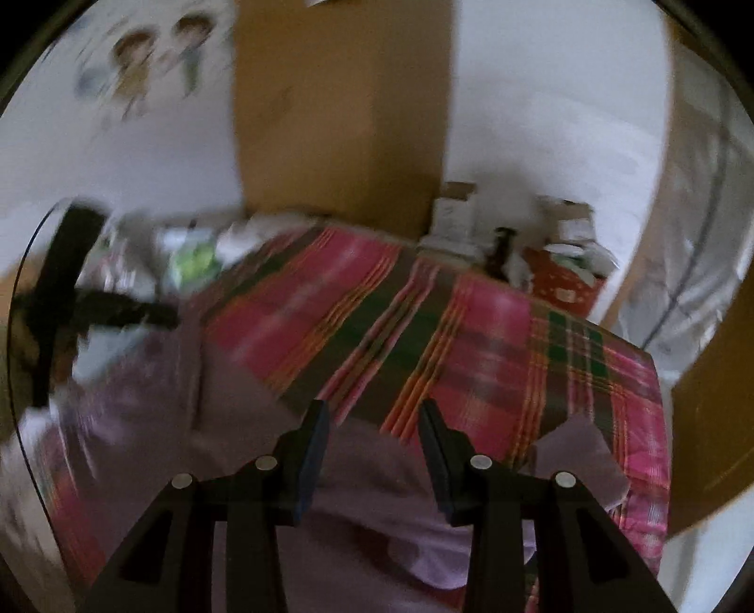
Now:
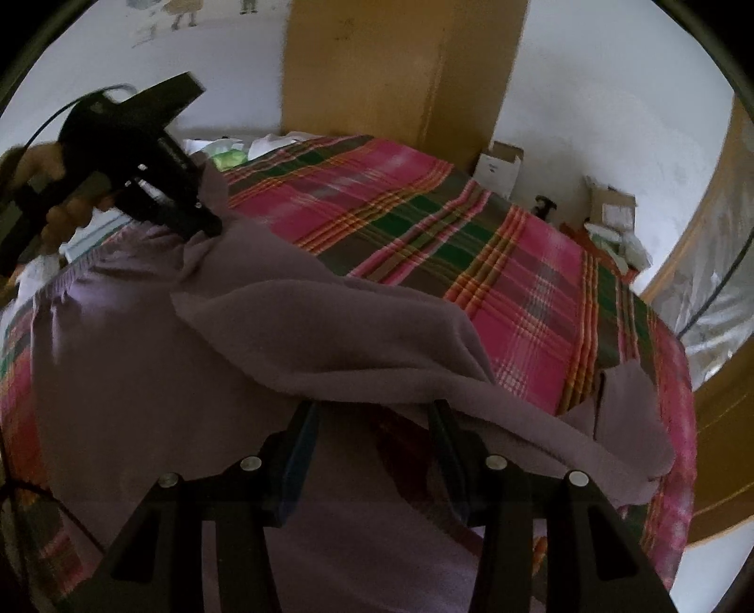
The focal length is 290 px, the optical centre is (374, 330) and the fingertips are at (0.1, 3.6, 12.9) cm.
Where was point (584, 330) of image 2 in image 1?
[530, 394]
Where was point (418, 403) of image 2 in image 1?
[376, 519]
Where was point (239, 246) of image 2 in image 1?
[224, 397]
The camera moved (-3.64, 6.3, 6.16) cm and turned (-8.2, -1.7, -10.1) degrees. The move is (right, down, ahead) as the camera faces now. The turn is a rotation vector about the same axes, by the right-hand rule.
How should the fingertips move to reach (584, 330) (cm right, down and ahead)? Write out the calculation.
Same point in image 1: (530, 394)
Lens distortion: too large to triangulate
Depth ≈ 23.8 cm
Right of the camera ≈ 21.3 cm
Down from the camera ≈ -0.1 cm
Offset = (right, down, depth) − fingertips = (21.3, -0.1, 23.8) − (0.1, 3.6, 12.9) = (21.2, -3.7, 10.9) cm
Would the fingertips close on that exact spot? no
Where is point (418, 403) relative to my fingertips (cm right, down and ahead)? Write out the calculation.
Same point in image 1: (376, 519)
Lens distortion: too large to triangulate
Depth ≈ 12.8 cm
Right of the camera = (x − centre x) × depth ÷ focal length = (418 − 374) × 12.8 ÷ 290 = 1.9 cm
Down from the camera = (y − centre y) × depth ÷ focal length = (403 − 330) × 12.8 ÷ 290 = 3.2 cm
Offset = (right, down, depth) − fingertips = (1.9, 3.2, 12.8) − (0.1, 3.6, 12.9) = (1.8, -0.4, -0.1) cm
Would the fingertips close on that exact spot? yes
